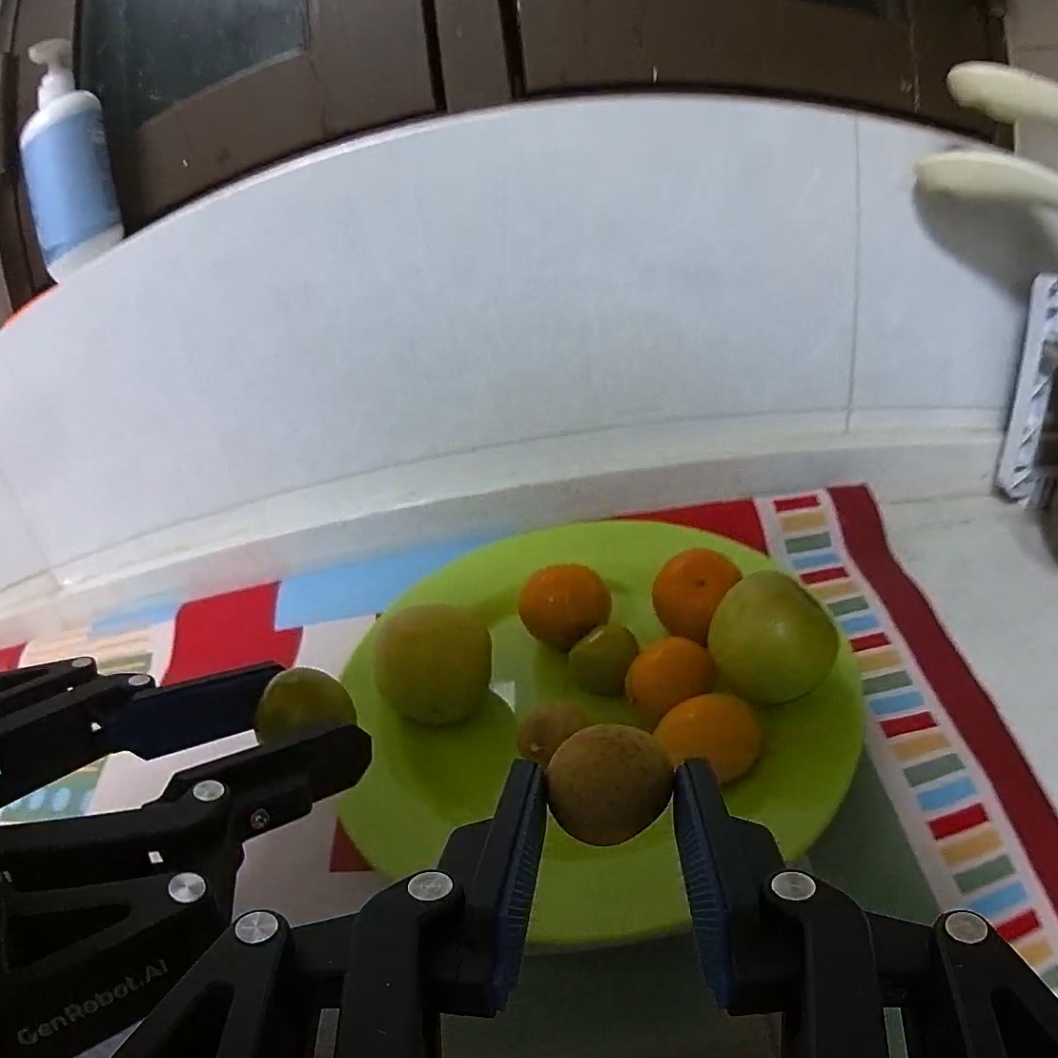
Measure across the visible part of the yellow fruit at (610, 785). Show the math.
Real span ≈ 2.5 cm
Endpoints: (610, 724), (610, 844)
Apparent span = 844 - 724 = 120 px
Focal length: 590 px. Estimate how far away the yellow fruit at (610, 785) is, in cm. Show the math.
Depth = focal length · real span / apparent span = 590 · 2.5 / 120 = 12.3 cm
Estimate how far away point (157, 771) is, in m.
0.23
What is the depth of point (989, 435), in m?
0.33
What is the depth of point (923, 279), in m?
0.27
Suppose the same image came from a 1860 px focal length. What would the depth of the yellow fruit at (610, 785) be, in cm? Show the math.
Depth = focal length · real span / apparent span = 1860 · 2.5 / 120 = 38.8 cm
